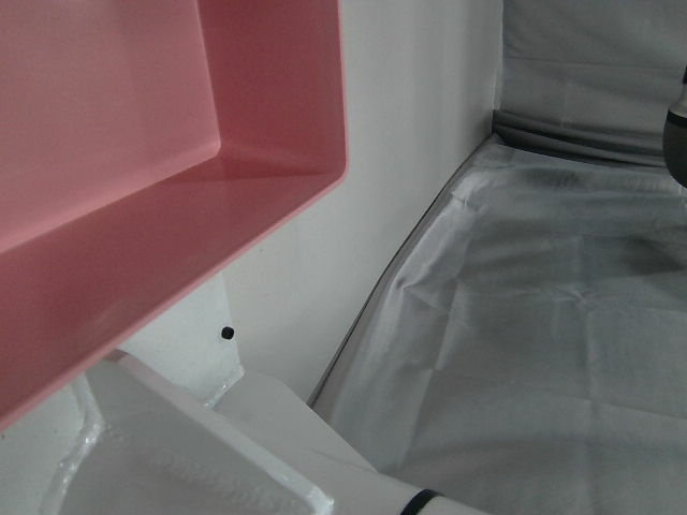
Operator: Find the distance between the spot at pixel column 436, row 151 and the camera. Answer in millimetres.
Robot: Looks like 868 millimetres.
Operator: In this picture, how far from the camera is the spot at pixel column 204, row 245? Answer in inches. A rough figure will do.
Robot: Approximately 10 inches.
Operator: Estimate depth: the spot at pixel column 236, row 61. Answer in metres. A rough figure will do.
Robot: Estimated at 0.32 metres.
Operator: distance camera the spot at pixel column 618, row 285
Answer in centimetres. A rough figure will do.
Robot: The camera is 73 centimetres from the spot at pixel column 618, row 285.
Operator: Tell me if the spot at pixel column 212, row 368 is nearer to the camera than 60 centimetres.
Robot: Yep.
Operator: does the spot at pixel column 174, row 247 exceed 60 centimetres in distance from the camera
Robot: Nope.
